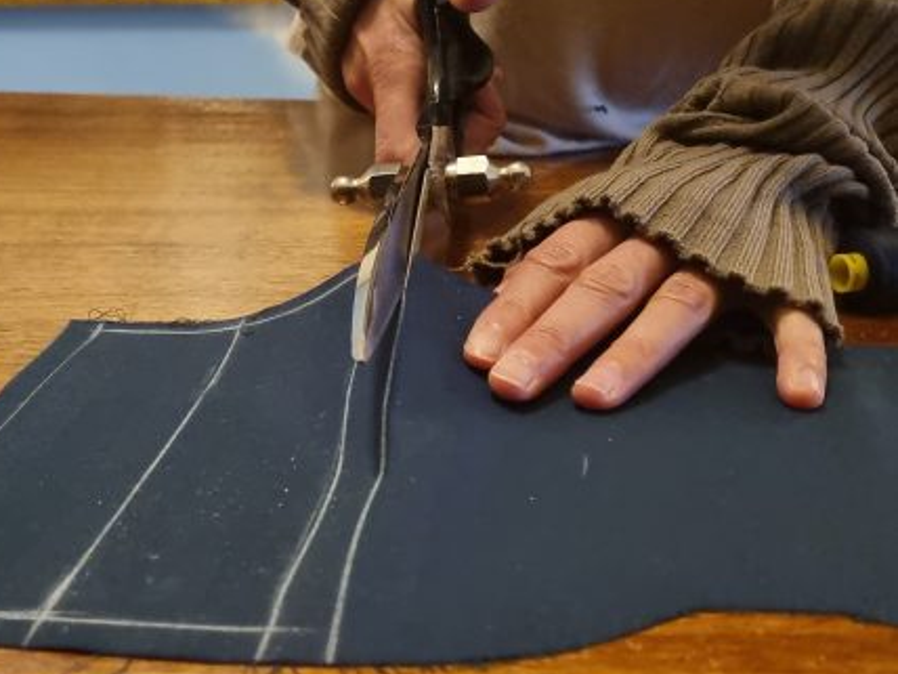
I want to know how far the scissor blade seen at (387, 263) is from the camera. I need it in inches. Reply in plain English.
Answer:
The estimated depth of the scissor blade seen at (387, 263) from the camera is 23.5 inches.
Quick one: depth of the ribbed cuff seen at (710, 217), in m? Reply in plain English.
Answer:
The range from the camera to the ribbed cuff seen at (710, 217) is 0.635 metres.
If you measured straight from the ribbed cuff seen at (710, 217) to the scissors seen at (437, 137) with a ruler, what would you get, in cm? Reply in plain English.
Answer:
A straight line from the ribbed cuff seen at (710, 217) to the scissors seen at (437, 137) would be 13.7 centimetres long.
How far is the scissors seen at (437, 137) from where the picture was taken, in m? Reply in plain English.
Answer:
From where the picture was taken, the scissors seen at (437, 137) is about 0.720 metres away.
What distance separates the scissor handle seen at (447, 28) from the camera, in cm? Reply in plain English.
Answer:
The distance between the lens and the scissor handle seen at (447, 28) is 73.7 centimetres.
